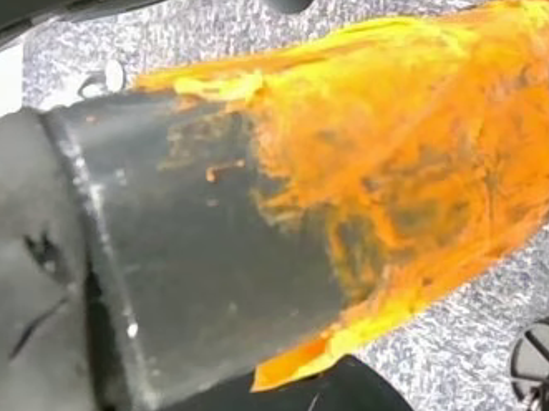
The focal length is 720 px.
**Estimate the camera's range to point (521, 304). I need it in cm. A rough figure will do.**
79 centimeters.

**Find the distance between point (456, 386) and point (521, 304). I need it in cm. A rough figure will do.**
16 centimeters.

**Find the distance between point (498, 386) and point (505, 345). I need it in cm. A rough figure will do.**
6 centimeters.

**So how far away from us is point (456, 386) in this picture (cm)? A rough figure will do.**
88 centimeters.

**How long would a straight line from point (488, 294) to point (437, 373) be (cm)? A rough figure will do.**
14 centimeters.

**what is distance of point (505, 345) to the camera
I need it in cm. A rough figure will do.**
82 centimeters.

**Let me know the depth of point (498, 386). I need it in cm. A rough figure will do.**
84 centimeters.

